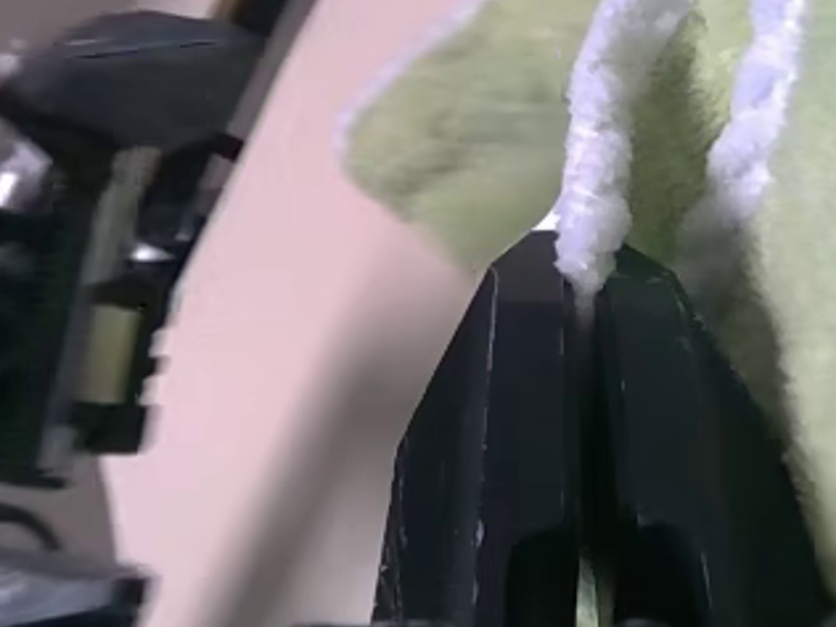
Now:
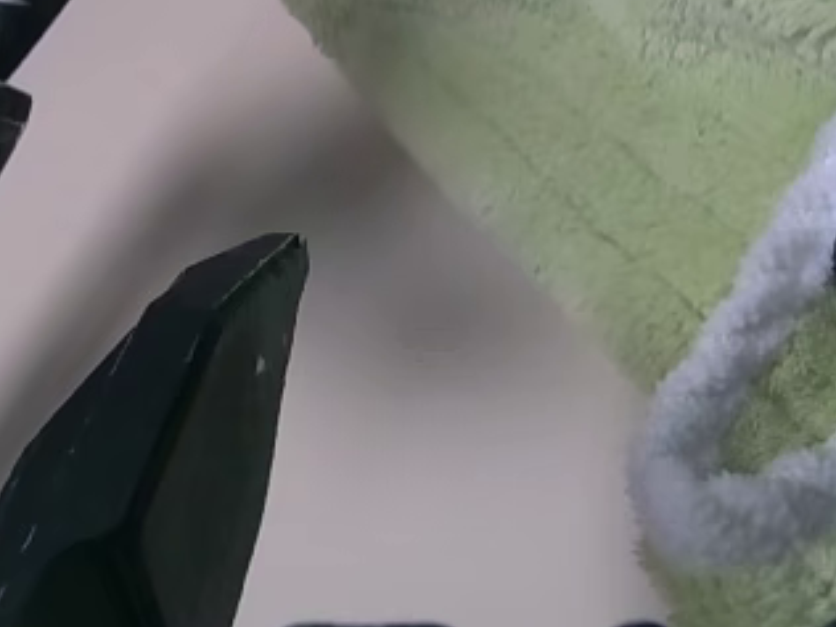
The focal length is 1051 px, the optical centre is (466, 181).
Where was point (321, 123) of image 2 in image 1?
[450, 310]
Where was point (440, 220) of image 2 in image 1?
hidden
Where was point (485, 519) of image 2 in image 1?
hidden
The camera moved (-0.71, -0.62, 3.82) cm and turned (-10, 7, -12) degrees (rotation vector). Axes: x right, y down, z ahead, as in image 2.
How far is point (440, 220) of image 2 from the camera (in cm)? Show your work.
Match in image 1: hidden, so can't triangulate
Estimated depth ≈ 22.2 cm
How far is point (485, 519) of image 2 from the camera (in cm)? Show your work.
Match in image 1: hidden, so can't triangulate
Estimated depth ≈ 17.1 cm
